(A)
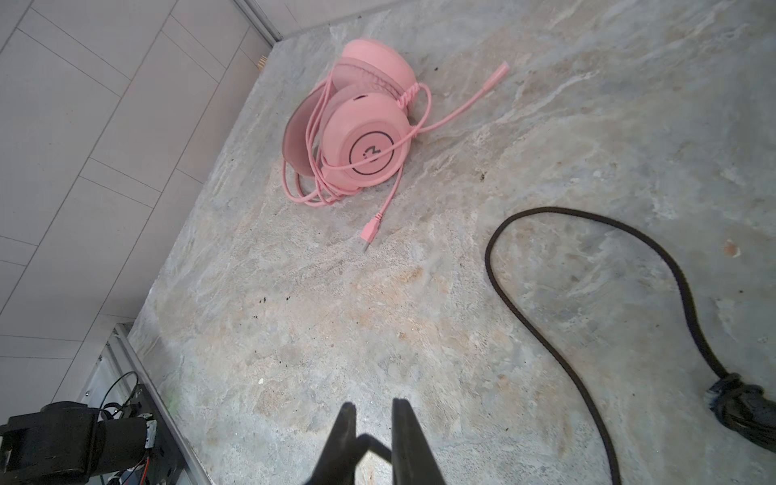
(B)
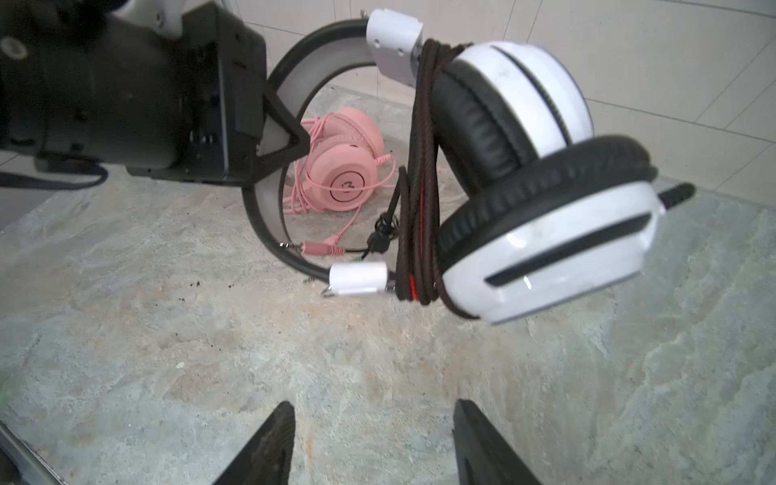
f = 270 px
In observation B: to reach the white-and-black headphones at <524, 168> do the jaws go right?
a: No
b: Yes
b

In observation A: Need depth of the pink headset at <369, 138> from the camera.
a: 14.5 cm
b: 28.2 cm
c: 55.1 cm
b

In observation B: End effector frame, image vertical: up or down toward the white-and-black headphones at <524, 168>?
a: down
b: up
b

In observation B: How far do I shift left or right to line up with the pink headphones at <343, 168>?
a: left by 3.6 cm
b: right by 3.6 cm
a

